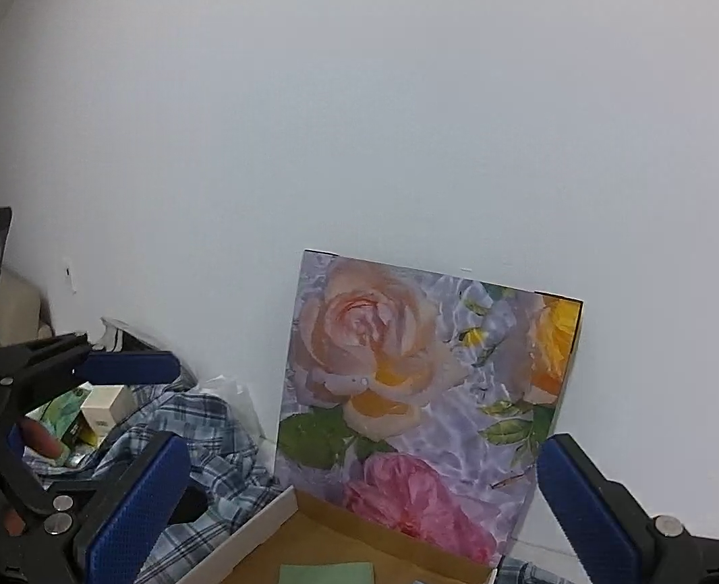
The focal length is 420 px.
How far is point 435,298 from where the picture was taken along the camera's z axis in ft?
1.227

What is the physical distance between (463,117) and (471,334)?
201 millimetres

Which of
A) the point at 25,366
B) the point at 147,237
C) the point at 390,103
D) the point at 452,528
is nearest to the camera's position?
the point at 25,366

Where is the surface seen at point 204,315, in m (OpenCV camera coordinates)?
(-0.239, 0.034, 0.608)

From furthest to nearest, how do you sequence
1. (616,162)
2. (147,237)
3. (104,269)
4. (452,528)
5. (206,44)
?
(104,269)
(147,237)
(206,44)
(452,528)
(616,162)

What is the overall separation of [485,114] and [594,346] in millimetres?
233

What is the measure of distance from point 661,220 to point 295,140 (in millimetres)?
392

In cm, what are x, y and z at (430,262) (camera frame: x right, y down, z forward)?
(6.9, -2.9, 39.9)

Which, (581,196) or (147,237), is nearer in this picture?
(581,196)

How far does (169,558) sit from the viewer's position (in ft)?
1.132

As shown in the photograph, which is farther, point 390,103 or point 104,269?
point 104,269

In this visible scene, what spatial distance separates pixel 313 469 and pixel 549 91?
46.5cm

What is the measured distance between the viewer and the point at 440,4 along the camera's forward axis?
1.108 ft

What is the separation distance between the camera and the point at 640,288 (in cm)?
29.9

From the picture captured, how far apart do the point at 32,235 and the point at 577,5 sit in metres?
1.596

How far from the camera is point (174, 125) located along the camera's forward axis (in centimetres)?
57.8

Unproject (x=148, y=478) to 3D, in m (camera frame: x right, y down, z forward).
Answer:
(-0.050, 0.043, 0.081)

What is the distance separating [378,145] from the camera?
0.407m

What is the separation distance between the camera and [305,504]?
16.50 inches

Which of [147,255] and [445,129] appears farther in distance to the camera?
[147,255]

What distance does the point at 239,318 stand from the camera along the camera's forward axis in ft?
1.853

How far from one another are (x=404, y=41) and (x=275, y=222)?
0.260 metres

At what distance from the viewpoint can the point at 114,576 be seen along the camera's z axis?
0.058 meters
